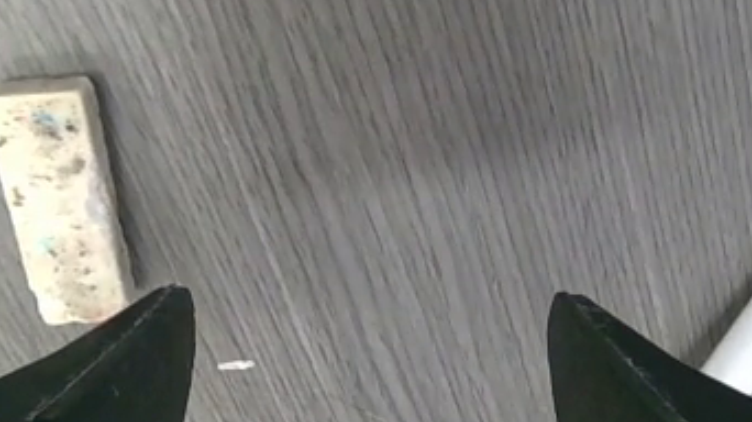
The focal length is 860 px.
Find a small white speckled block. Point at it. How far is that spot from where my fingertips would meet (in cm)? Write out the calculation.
Where the fingertips would meet: at (367, 305), depth ≈ 14.9 cm
Small white speckled block: at (40, 119), depth ≈ 17.1 cm
Forward = object depth - fingertip depth = 17.1 - 14.9 = 2.2 cm
Right of the fingertips ≈ -6.6 cm
Down from the fingertips ≈ -3.4 cm
Total distance = √(forward² + right² + down²) = √(2.2² + (-6.6)² + (-3.4)²) = 7.7 cm
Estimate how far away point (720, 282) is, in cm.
21.4
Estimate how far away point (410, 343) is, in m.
0.21
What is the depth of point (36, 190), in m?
0.18
